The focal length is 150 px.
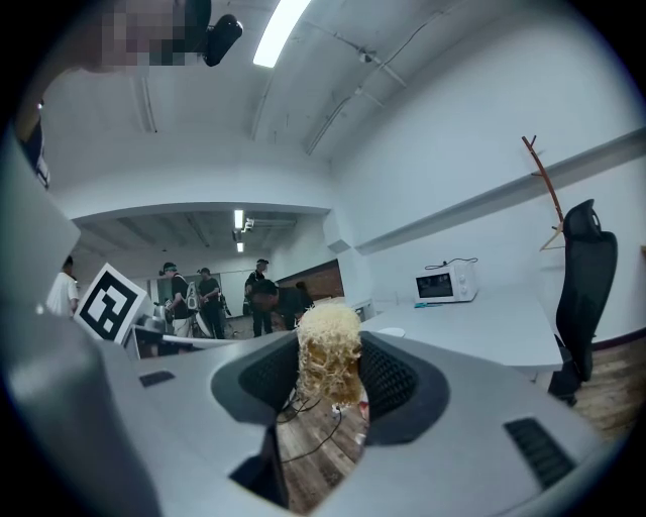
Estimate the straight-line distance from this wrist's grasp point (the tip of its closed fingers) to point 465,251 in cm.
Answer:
158.5

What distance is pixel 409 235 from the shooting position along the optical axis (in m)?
1.586

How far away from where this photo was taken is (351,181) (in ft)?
6.818

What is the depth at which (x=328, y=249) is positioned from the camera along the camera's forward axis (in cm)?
284.1

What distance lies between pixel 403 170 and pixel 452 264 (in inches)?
42.02

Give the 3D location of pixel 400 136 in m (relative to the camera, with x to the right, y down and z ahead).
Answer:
(0.802, -1.338, 1.332)

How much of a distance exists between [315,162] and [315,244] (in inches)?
64.24

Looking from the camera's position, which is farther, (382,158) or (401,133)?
(382,158)

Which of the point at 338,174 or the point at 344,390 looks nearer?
the point at 344,390

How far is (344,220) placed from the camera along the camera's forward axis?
87.63 inches

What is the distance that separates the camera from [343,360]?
0.086 metres

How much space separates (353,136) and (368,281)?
2194 mm

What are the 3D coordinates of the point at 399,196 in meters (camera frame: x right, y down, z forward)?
(0.768, -0.657, 1.486)

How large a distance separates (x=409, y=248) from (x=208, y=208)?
243.4cm

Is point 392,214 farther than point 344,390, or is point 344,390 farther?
point 392,214

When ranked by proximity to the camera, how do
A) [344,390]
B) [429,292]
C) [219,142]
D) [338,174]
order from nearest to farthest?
[344,390], [429,292], [219,142], [338,174]

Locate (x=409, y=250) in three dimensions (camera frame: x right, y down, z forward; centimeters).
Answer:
(91.8, -7.3, 159.5)

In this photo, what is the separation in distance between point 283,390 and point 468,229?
1.633 metres

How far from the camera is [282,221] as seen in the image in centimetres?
392.6

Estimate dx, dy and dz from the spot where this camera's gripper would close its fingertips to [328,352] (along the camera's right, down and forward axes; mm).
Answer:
(7, 7, -20)

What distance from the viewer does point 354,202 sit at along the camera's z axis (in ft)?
6.800

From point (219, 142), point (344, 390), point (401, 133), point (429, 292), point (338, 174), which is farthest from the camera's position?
point (338, 174)

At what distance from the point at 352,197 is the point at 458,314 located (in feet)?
6.227

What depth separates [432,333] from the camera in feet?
1.845

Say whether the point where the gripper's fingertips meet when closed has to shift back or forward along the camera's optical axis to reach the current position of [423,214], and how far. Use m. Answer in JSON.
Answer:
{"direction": "forward", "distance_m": 1.182}

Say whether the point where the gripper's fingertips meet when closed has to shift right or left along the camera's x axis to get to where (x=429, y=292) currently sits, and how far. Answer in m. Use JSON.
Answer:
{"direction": "right", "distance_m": 0.759}

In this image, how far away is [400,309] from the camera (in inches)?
43.19
